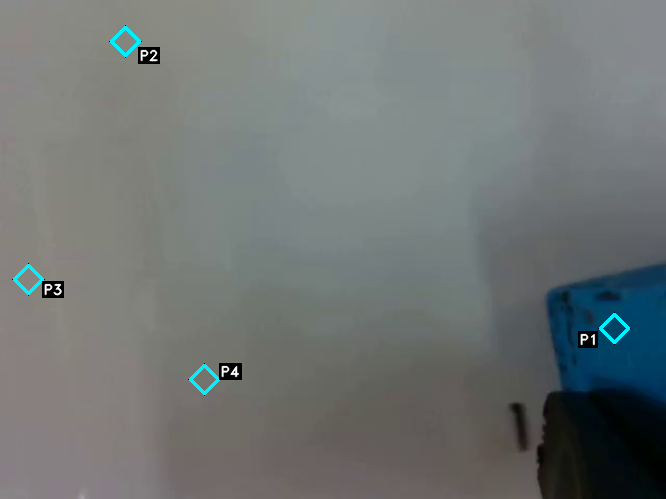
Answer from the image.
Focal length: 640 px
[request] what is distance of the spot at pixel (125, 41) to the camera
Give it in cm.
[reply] approx. 12.4 cm
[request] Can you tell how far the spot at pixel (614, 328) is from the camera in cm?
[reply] approx. 11.5 cm
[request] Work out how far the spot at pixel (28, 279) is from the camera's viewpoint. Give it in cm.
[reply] approx. 11.7 cm
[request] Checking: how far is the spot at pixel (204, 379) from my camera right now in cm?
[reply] approx. 12.4 cm
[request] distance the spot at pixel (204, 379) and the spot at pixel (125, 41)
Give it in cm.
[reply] approx. 6.7 cm
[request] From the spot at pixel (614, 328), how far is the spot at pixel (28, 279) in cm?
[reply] approx. 10.6 cm
